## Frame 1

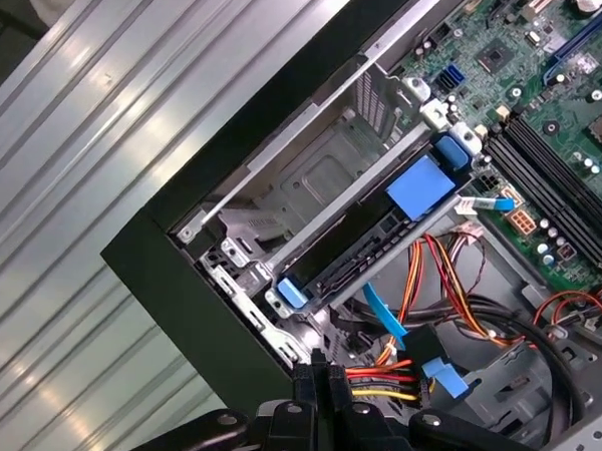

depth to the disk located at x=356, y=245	20.5cm.
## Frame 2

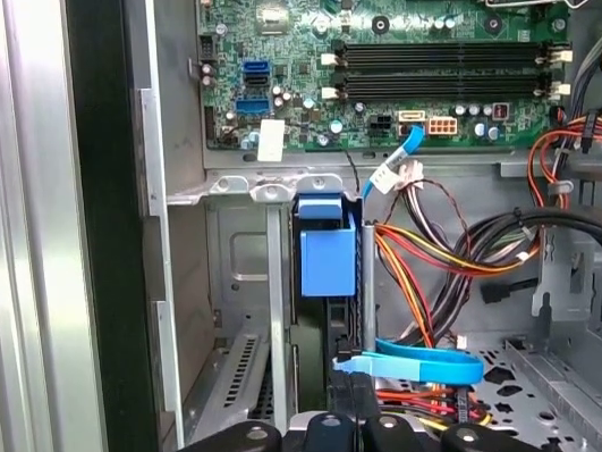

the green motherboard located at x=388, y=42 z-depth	29.4cm.
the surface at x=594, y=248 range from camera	27.0cm.
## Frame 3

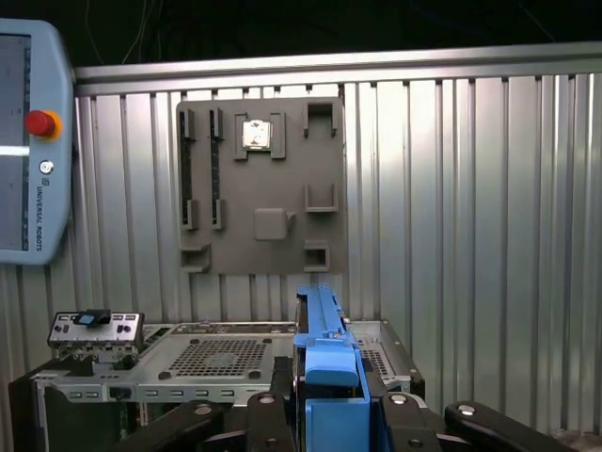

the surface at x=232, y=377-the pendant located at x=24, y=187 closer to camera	The surface at x=232, y=377.
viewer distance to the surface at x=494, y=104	45.3cm.
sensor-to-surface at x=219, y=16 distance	127.6cm.
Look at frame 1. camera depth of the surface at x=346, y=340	29.7cm.
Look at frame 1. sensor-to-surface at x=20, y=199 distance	40.9cm.
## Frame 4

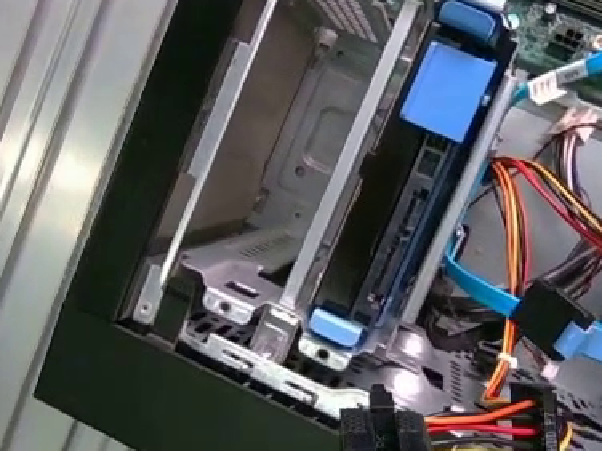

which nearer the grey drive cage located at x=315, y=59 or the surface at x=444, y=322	The surface at x=444, y=322.
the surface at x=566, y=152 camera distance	30.6cm.
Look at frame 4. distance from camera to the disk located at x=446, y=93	19.3cm.
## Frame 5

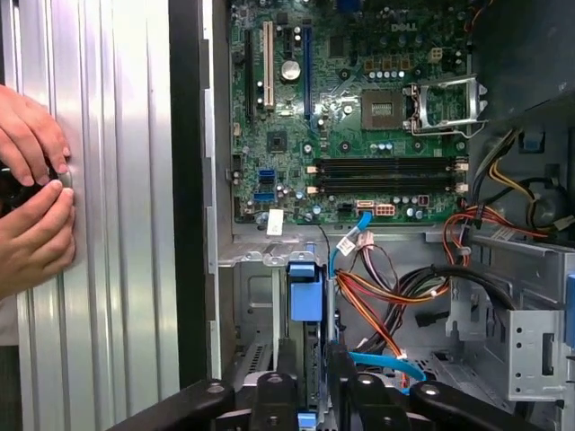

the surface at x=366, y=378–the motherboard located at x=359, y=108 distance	30.8cm.
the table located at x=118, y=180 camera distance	41.0cm.
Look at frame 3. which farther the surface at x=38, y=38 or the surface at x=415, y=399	The surface at x=38, y=38.
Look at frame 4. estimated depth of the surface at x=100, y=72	39.4cm.
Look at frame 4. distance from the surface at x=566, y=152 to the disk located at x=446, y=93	14.3cm.
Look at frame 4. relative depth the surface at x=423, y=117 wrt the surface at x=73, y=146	-20.7cm.
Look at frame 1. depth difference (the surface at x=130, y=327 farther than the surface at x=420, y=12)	21.5cm.
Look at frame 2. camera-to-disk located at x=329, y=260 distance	17.5cm.
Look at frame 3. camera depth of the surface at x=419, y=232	46.8cm.
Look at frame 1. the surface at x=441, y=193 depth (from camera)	19.4cm.
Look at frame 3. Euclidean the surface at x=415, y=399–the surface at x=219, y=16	144.0cm.
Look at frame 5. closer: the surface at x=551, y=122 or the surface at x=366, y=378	The surface at x=366, y=378.
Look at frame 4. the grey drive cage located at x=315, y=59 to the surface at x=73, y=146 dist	16.4cm.
